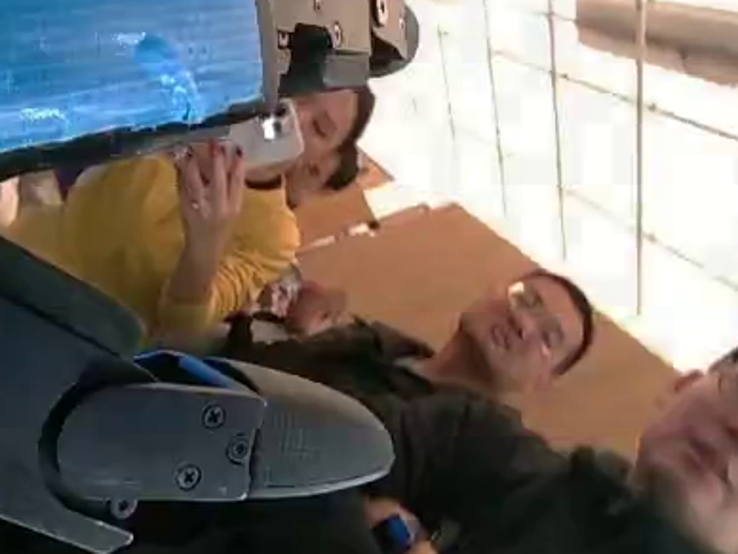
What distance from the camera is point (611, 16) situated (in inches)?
135.47

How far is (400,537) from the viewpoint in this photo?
2.180 ft

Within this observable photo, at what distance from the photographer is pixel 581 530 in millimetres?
759

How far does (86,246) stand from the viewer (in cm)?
115.3

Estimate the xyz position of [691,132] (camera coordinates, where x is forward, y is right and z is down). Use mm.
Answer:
(3341, 1363, -620)

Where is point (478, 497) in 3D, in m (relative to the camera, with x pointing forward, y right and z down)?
(0.798, 0.110, 0.228)

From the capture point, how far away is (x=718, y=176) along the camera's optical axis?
10.830ft

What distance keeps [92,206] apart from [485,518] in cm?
77.3

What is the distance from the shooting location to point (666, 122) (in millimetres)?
3454

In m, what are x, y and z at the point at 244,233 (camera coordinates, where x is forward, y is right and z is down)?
(1.193, -0.202, -0.071)

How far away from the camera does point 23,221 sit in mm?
1237

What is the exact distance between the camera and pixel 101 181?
1185 millimetres

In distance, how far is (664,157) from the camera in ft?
11.619
